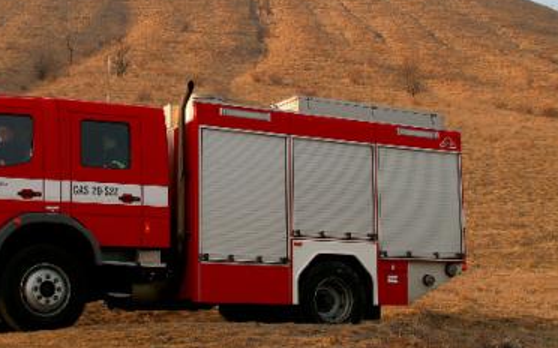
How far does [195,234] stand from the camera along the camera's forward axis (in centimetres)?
1288

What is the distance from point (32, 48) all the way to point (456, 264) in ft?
99.9

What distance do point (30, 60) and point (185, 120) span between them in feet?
91.1

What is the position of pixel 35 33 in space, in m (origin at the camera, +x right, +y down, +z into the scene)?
(-10.86, -6.25, 45.19)

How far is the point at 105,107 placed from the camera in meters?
12.7

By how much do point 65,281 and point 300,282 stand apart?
325 centimetres

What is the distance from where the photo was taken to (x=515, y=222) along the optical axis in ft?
83.9

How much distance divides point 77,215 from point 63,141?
2.99 feet

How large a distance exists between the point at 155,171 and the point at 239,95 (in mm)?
22368

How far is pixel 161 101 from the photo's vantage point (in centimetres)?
3246

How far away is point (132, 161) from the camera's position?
1269cm

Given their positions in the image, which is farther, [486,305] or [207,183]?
[486,305]

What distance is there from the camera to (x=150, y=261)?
41.4 feet

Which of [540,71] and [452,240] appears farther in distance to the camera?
[540,71]

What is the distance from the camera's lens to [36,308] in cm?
1193

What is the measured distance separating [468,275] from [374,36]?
3148 cm

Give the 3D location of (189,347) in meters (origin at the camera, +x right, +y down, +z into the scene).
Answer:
(-0.99, 1.93, 11.28)

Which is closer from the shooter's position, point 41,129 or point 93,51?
point 41,129

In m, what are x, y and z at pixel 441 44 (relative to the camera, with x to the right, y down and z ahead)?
(8.25, -6.58, 51.56)

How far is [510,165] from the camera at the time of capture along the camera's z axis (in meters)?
30.3

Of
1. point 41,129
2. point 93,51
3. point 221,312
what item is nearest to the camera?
point 41,129

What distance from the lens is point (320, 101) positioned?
14432 mm

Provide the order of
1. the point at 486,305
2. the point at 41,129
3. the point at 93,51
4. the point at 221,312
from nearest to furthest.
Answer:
the point at 41,129, the point at 221,312, the point at 486,305, the point at 93,51
